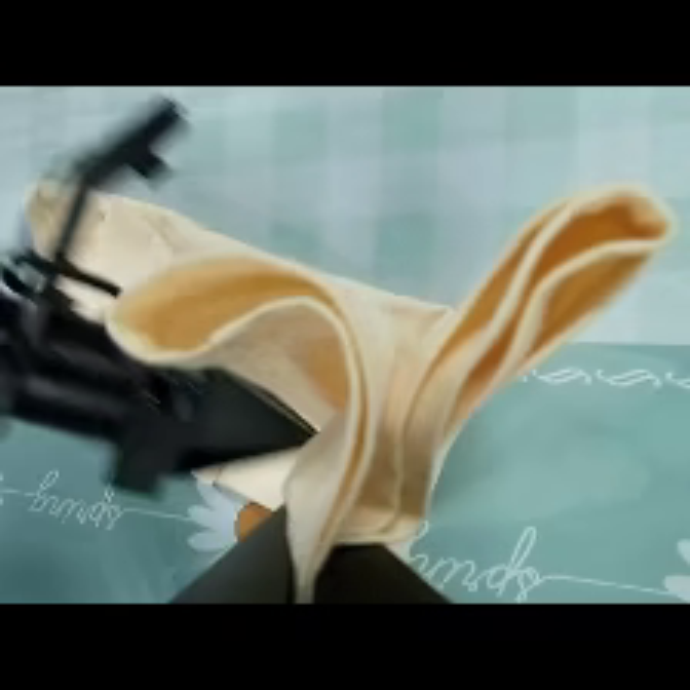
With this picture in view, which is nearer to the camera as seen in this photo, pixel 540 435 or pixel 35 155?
pixel 540 435

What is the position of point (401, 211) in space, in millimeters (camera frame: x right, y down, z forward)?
(66, -110, 452)

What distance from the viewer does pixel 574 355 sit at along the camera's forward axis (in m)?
0.41

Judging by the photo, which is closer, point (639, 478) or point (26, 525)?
point (639, 478)

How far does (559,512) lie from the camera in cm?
41.5

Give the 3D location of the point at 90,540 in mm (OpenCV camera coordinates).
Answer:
(-169, 128, 572)

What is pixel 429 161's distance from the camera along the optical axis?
1.457 feet

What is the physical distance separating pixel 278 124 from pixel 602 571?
13.96 inches

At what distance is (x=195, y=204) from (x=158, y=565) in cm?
27.4

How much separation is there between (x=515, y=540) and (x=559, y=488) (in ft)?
0.14

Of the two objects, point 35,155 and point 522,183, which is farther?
point 35,155

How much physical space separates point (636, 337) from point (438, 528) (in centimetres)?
16.2

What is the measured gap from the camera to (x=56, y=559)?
0.59 meters

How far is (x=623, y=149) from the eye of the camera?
15.59 inches

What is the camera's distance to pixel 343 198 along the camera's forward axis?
46.9cm

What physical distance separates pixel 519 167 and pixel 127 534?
38.7 cm

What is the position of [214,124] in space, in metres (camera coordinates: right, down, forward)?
(-0.062, -0.188, 0.514)

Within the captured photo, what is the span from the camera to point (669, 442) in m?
0.39

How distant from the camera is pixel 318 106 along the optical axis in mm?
478

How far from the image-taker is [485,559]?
433 mm

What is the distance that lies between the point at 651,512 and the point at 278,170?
32.0 centimetres
